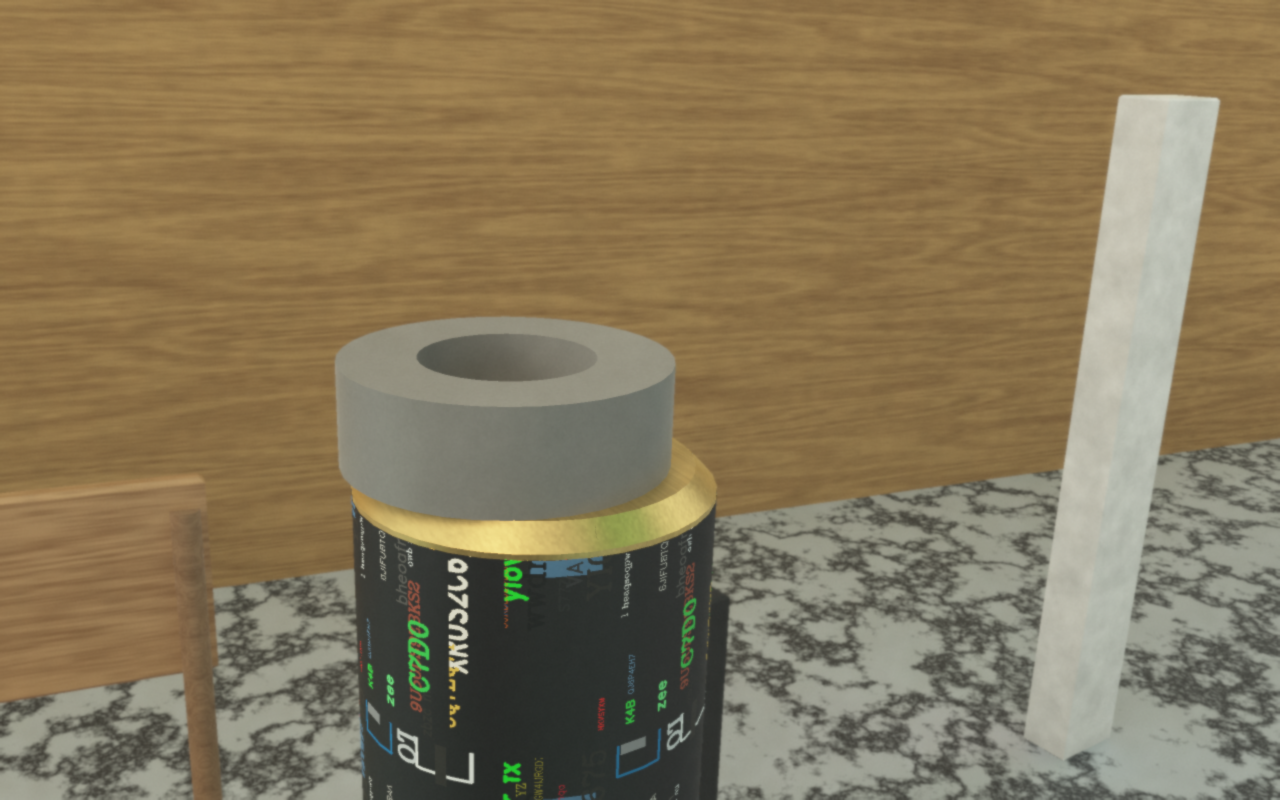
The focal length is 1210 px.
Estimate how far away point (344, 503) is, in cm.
286.5
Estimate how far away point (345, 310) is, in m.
2.73
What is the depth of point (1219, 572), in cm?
308.4
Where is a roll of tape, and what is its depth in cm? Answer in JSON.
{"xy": [504, 426], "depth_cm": 18.8}
